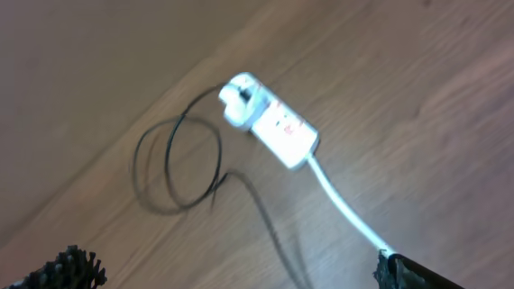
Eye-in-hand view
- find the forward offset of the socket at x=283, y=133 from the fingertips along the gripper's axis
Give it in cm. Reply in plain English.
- The along-axis distance from the fingertips to the socket at x=283, y=133 works out to 36.8 centimeters.
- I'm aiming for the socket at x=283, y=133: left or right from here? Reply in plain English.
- To center on the socket at x=283, y=133, the arm must translate right.
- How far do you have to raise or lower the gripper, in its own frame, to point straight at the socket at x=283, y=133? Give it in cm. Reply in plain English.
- The up/down move of the end effector in its own frame that lines it up with the socket at x=283, y=133 is 8.2 centimeters down.
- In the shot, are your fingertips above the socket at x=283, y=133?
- No.
